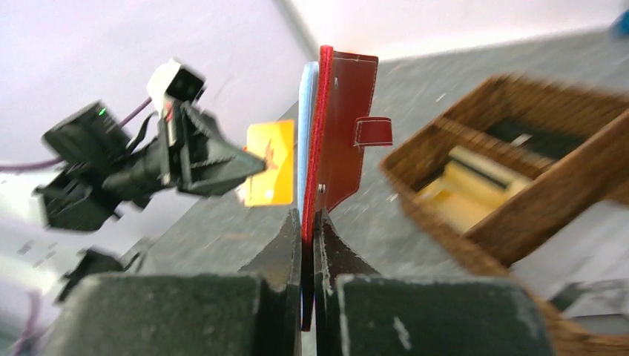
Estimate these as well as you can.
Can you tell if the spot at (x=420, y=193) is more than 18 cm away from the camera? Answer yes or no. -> Yes
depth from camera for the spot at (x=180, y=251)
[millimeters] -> Its depth is about 665 mm.
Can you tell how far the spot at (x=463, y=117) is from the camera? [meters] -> It's 0.394 m away.
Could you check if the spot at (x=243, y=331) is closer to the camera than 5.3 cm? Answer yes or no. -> Yes
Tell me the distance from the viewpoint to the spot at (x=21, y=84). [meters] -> Depth: 0.629 m.
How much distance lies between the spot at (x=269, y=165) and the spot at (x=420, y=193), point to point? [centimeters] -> Best guess: 19.6 cm.
